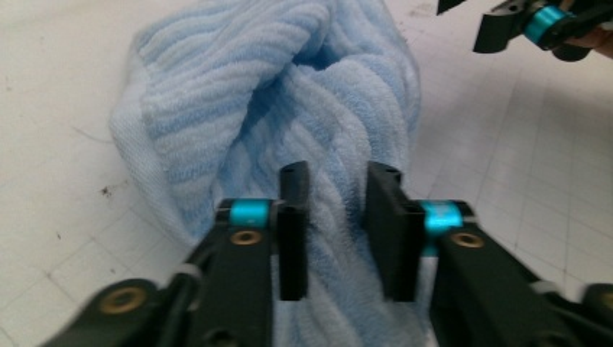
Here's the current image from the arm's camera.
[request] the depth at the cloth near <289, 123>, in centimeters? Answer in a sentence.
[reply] Looking through the camera, the cloth near <289, 123> is about 13.4 centimeters away.
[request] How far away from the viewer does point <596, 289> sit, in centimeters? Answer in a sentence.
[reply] Measured from the camera, point <596, 289> is 5.9 centimeters away.
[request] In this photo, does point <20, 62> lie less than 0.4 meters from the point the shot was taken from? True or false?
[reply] true
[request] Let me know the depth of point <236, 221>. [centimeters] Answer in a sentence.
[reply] From where the picture was taken, point <236, 221> is about 8.0 centimeters away.
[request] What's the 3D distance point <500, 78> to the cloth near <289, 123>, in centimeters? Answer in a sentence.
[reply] Taking depth into account, point <500, 78> and the cloth near <289, 123> are 24.4 centimeters apart.
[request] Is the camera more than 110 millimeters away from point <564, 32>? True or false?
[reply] true
